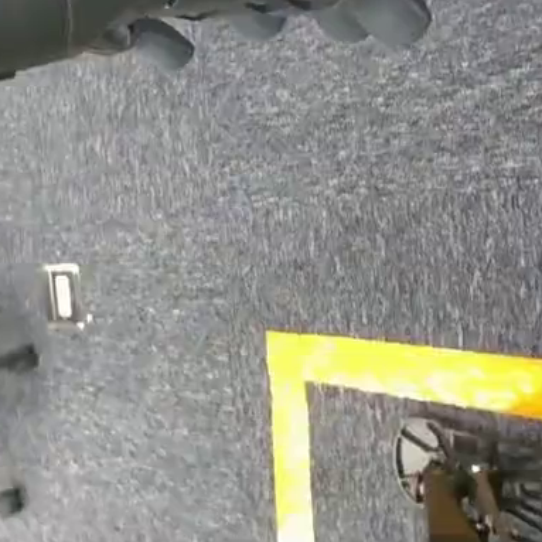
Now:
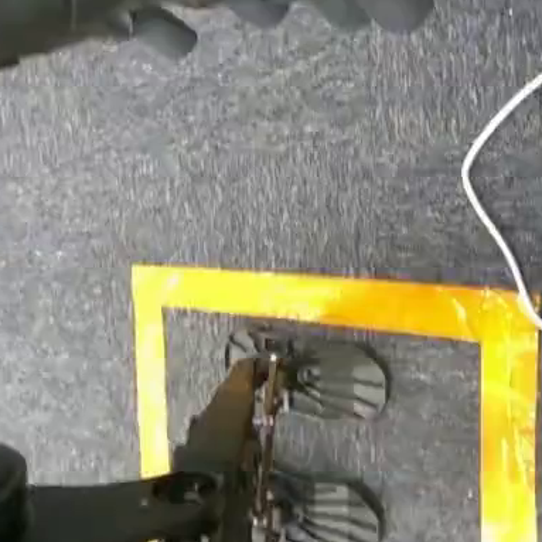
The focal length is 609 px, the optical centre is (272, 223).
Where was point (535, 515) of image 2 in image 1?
out of view
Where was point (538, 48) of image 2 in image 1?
out of view
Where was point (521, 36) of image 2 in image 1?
out of view
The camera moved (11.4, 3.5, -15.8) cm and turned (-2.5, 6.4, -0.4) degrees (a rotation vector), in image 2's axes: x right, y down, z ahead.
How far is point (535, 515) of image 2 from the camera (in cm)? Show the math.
Same point in image 1: out of view, so can't triangulate
Depth ≈ 62.8 cm
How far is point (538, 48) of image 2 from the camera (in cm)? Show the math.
Same point in image 1: out of view, so can't triangulate
Depth ≈ 59.3 cm
